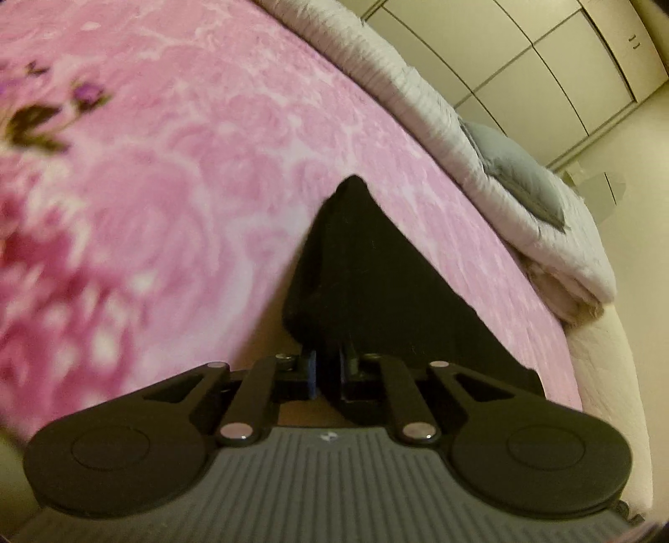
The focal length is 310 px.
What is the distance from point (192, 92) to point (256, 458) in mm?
314

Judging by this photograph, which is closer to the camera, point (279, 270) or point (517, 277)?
point (279, 270)

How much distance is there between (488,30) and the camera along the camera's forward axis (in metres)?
1.378

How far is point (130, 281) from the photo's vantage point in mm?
136

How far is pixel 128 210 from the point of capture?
0.153 metres

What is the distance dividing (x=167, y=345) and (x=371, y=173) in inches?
13.15

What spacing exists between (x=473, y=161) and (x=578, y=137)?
208.8 centimetres

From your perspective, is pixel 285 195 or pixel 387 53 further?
pixel 387 53

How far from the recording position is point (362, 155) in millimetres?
408

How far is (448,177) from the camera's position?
0.620 m

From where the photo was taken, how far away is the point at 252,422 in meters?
0.063

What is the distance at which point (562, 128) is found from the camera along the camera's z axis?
5.519ft

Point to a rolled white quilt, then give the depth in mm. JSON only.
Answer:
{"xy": [440, 105], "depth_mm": 647}

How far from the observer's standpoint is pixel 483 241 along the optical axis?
561mm

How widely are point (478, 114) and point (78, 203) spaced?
2.347 meters

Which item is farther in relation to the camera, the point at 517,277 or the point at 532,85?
the point at 532,85

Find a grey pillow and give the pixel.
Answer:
(514, 176)

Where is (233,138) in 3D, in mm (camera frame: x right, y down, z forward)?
(-84, -115, 253)

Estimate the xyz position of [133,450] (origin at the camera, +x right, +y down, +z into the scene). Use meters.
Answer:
(-0.040, 0.038, 0.047)

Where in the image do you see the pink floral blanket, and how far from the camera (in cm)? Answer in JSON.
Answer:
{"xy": [187, 167], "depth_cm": 20.1}
